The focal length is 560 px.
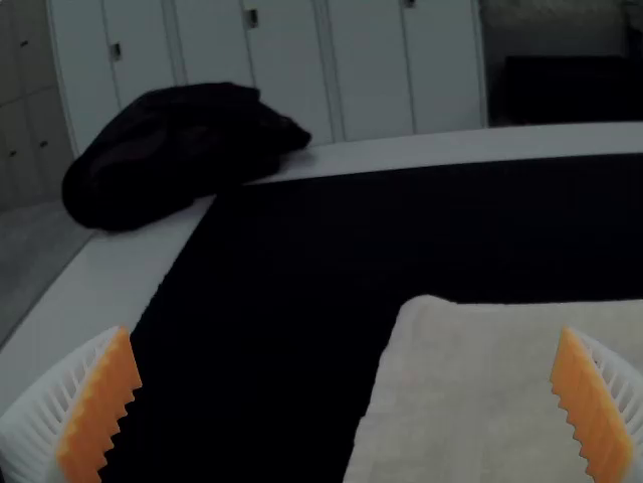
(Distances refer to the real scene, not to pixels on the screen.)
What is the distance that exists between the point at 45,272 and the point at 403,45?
8.400 feet

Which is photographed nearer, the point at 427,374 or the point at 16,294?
the point at 427,374

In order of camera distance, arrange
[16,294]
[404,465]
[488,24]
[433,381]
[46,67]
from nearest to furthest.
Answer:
1. [404,465]
2. [433,381]
3. [16,294]
4. [46,67]
5. [488,24]

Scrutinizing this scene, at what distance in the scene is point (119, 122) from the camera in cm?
90.1

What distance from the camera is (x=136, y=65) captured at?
3.338 meters

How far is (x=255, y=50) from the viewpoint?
334.3 centimetres

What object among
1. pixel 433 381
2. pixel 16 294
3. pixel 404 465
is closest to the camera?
pixel 404 465

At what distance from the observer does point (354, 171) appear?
94.0cm

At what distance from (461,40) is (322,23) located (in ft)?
2.960

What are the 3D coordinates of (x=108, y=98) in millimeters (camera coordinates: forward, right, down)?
(3377, -1689, -1066)

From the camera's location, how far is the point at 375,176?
0.864m

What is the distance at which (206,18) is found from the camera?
3232 mm

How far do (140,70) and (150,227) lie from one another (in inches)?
118.64

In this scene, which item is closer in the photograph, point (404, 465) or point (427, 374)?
point (404, 465)

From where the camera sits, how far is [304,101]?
349.0 centimetres

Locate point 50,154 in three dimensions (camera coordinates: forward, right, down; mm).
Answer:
(3445, -2203, -711)

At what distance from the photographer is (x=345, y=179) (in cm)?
86.8

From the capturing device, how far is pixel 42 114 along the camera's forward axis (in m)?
3.310

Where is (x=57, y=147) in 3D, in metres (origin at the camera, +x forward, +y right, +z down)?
(3.421, -2.124, -0.754)

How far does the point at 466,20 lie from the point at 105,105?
250.4 cm

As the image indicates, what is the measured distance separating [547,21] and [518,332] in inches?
153.39

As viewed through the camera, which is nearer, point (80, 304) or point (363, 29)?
point (80, 304)

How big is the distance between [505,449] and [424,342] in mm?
139
